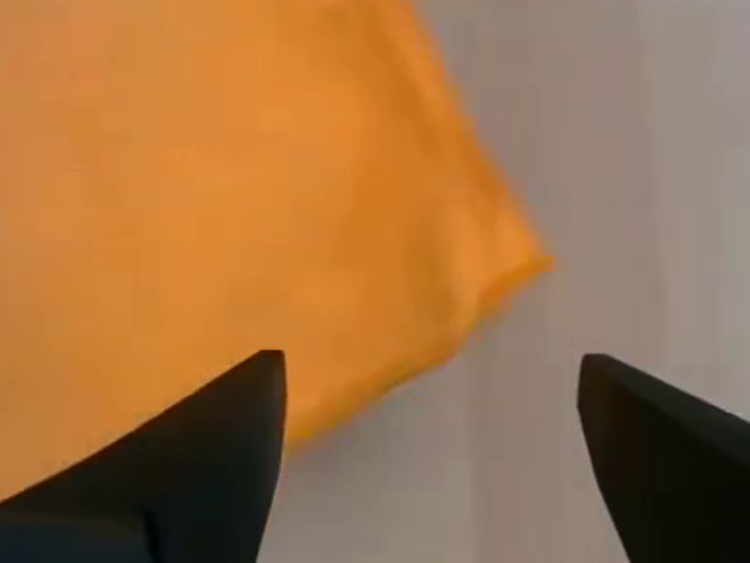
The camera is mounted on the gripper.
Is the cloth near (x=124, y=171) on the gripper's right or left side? left
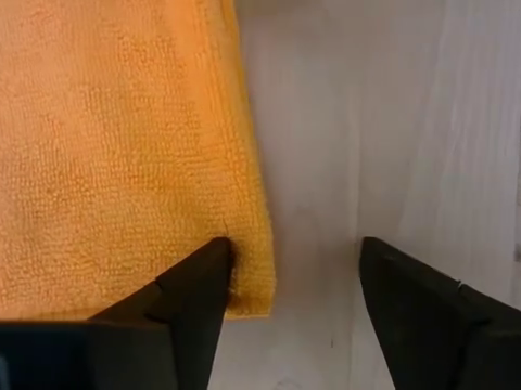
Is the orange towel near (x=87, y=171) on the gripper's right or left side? left
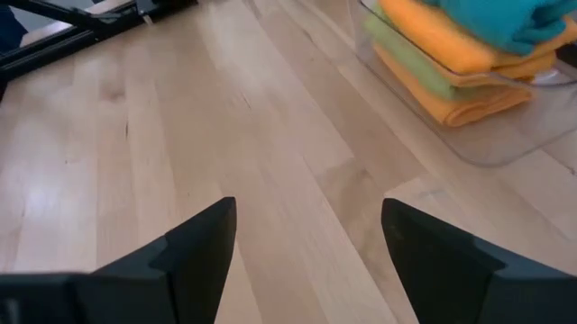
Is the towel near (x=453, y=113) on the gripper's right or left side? right
